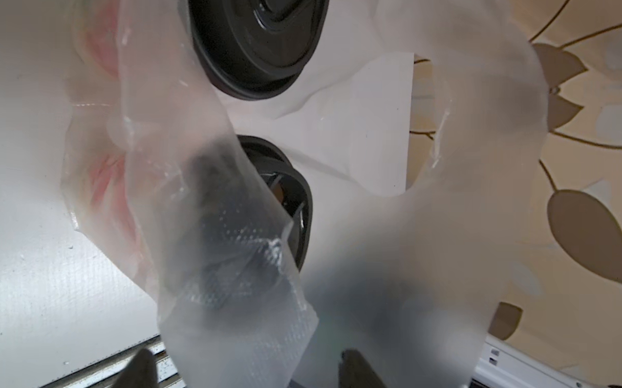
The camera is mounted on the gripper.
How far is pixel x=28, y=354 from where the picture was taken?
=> I'd estimate 9.2 inches.
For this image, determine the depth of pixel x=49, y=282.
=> Roughly 9.4 inches.
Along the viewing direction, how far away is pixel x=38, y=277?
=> 9.1 inches, roughly.
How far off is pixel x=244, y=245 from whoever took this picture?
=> Close to 3.6 inches.
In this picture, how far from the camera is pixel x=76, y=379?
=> That's 10.4 inches.
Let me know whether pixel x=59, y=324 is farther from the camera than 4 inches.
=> Yes
